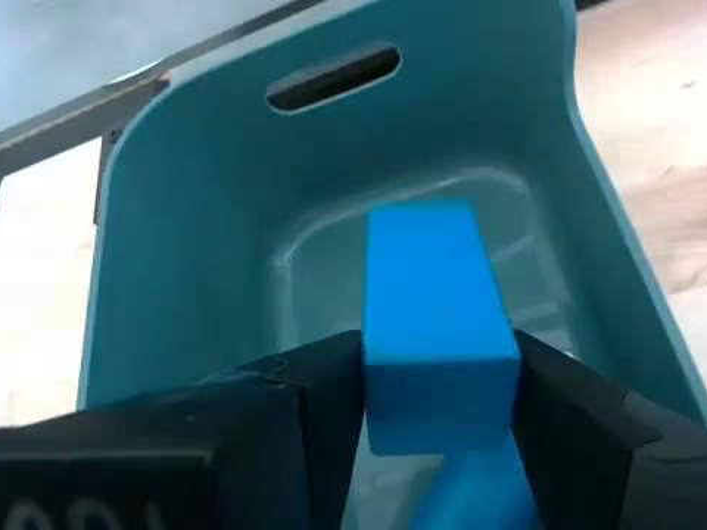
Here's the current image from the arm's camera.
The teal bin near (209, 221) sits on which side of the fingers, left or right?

Left, as far as I can tell.

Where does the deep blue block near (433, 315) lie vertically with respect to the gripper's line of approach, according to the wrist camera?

Nudge it 1.4 centimetres up.

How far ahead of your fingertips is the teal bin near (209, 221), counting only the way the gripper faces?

7.8 centimetres forward.

